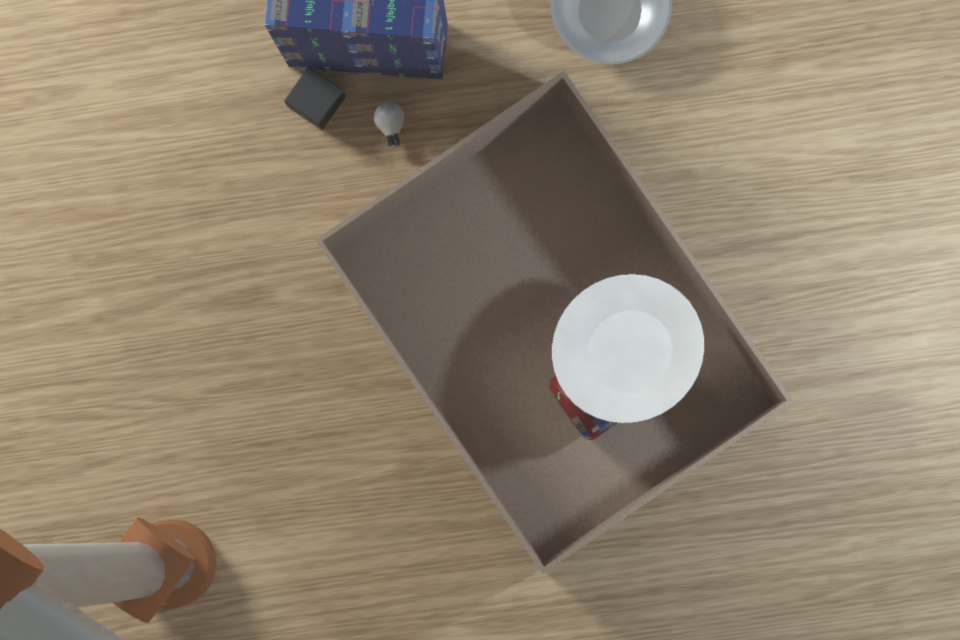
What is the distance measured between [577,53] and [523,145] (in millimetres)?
112

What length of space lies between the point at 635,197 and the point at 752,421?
0.848 ft

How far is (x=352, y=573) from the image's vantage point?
7.785 feet

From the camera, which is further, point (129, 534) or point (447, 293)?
point (447, 293)

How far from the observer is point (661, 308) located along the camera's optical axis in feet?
7.543

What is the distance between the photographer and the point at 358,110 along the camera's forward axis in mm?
2407

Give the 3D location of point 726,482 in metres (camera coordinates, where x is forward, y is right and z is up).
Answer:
(2.371, 0.255, -0.168)

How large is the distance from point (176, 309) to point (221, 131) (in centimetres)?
19.3

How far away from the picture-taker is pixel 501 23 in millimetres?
2410

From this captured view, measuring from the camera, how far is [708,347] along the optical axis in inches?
93.64

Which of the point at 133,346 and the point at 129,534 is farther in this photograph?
the point at 133,346

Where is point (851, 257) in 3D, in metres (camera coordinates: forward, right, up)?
(2.385, 0.386, 0.065)

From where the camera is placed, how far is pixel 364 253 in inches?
94.22

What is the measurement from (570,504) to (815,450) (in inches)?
10.22

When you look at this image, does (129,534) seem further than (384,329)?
No

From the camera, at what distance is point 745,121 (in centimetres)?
239.7

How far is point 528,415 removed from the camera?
2.378 metres
